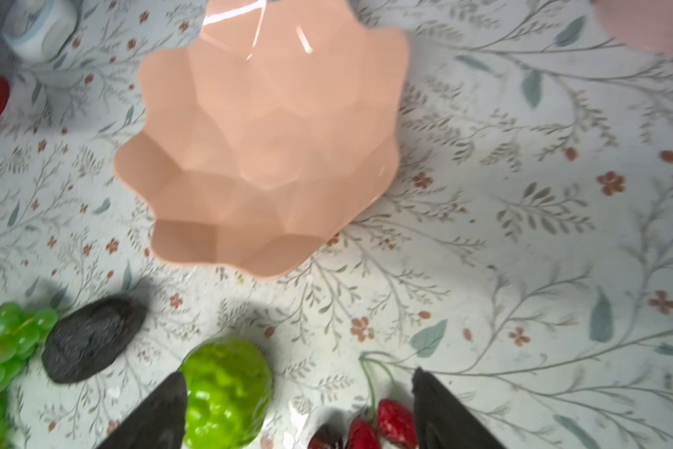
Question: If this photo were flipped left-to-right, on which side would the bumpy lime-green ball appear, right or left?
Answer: right

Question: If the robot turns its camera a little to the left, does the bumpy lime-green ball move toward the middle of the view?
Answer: yes

